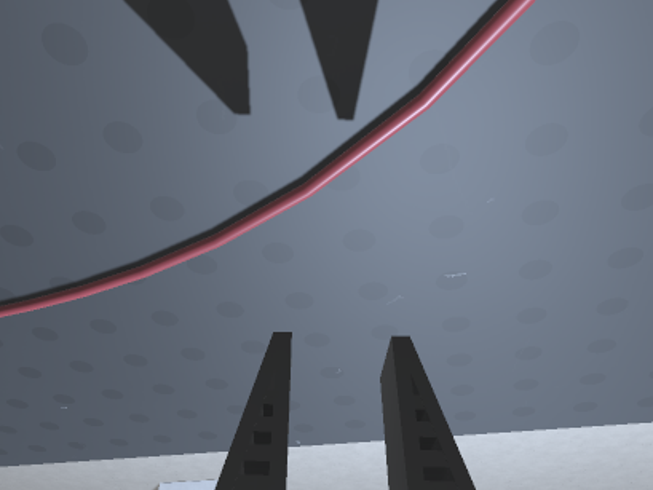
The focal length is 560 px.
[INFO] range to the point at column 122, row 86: 135 millimetres
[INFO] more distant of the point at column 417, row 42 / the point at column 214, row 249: the point at column 214, row 249
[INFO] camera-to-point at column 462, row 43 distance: 128 millimetres
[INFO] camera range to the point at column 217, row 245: 172 millimetres
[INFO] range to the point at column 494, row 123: 144 millimetres
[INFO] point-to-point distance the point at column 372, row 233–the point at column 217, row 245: 48 millimetres
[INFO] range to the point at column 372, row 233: 174 millimetres
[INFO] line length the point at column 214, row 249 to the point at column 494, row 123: 92 millimetres
